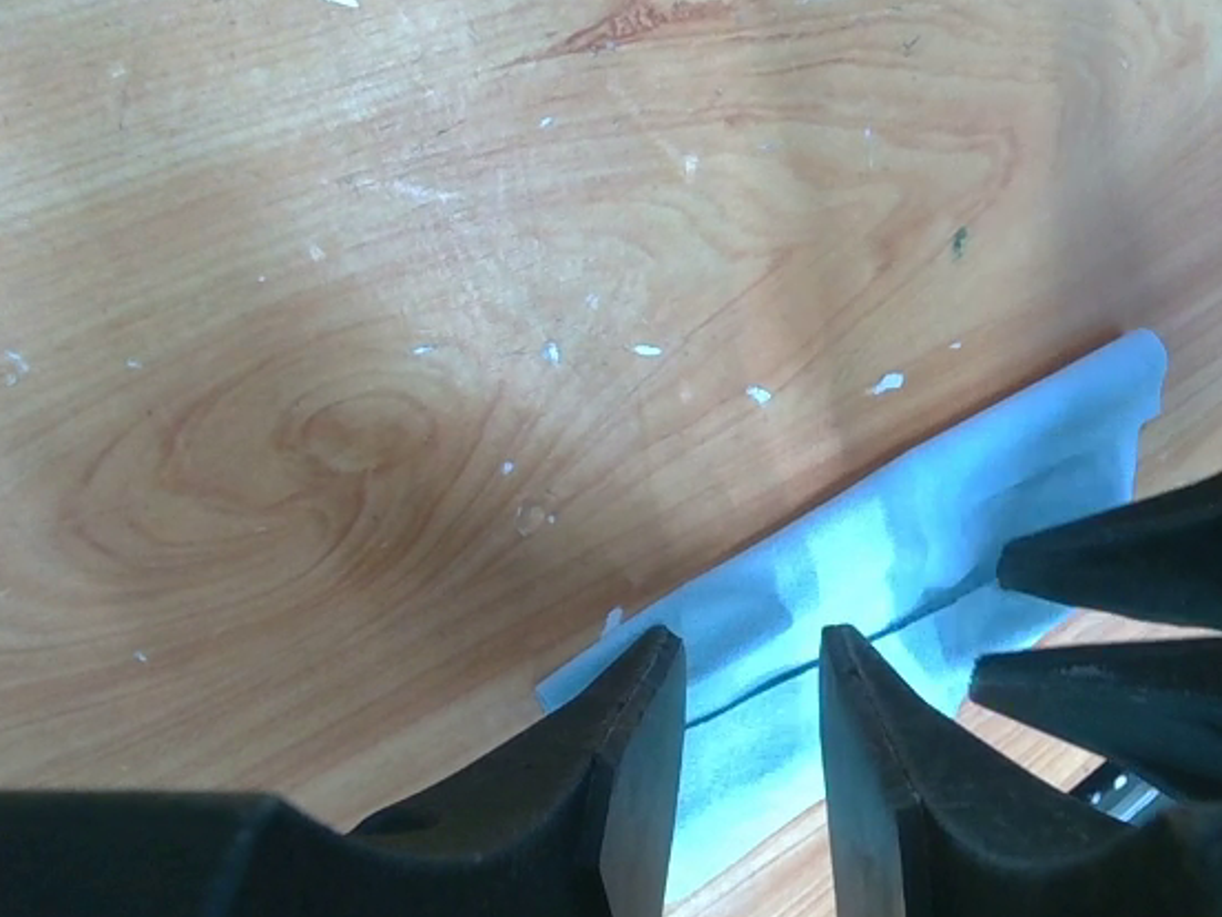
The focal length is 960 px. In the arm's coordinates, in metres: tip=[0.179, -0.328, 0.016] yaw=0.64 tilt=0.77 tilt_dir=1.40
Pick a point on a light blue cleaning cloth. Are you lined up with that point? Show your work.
Light blue cleaning cloth: pixel (884, 561)
Where the gripper would land if it went straight down: (718, 618)
Gap right in the image: about 0.033 m
Gap up in the image: about 0.003 m
Image right, in the arm's axes = (cos(yaw), sin(yaw)) = (cos(0.64), sin(0.64)) = (0.802, 0.597)
Image up, in the arm's axes = (-sin(yaw), cos(yaw)) = (-0.597, 0.802)
Move = gap right * image right + gap up * image up = 0.033 * (0.802, 0.597) + 0.003 * (-0.597, 0.802) = (0.025, 0.022) m
New position = tip + move = (0.179, -0.328) + (0.025, 0.022) = (0.204, -0.306) m
Distance to move = sqrt(0.025^2 + 0.022^2) = 0.033 m
Lined up (within 0.02 m)? 0.033 >= 0.02, so no
